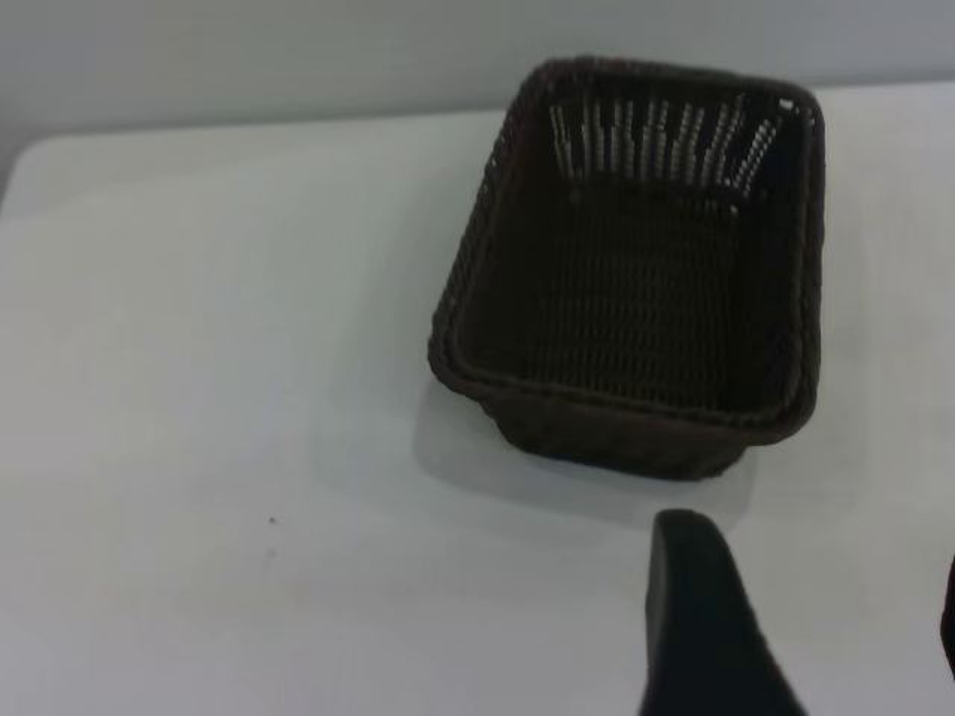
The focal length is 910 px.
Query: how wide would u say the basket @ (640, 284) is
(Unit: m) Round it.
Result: 0.20m
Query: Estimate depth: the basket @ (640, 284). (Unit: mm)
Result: 614mm
